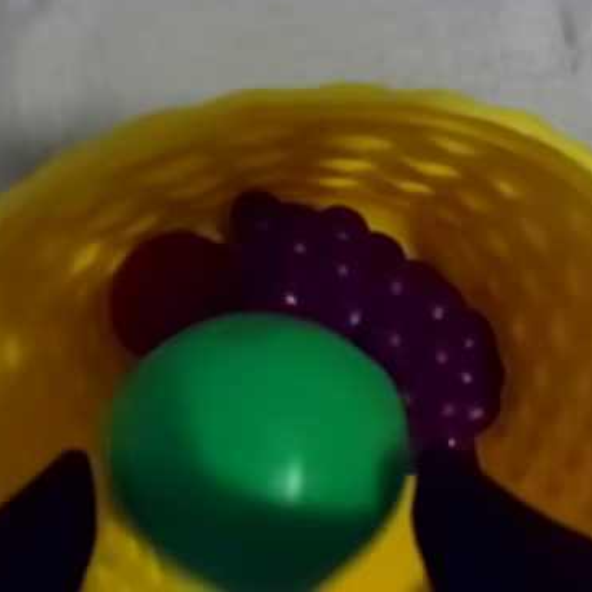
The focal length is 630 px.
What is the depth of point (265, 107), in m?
0.160
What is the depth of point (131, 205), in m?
0.202
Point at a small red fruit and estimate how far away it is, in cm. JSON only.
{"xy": [158, 284], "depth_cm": 22.2}
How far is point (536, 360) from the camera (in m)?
0.197
